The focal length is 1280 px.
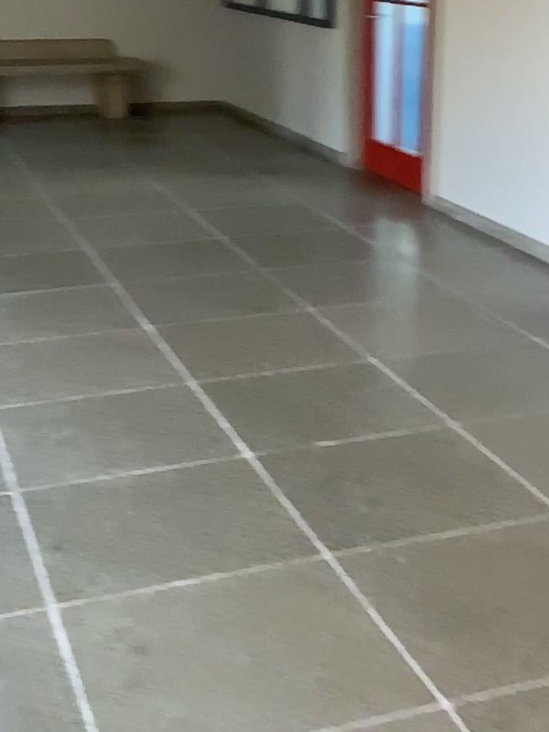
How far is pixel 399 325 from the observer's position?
16.3 feet

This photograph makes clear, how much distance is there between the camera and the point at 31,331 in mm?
4934

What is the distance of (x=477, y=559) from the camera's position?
324 centimetres

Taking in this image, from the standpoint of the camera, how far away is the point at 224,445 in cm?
394

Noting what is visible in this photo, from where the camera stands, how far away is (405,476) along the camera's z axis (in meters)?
3.72

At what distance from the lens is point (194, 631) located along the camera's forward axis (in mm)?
2926

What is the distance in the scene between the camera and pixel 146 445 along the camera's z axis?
394 centimetres

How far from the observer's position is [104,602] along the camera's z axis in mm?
3055

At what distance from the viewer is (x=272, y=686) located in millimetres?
2727
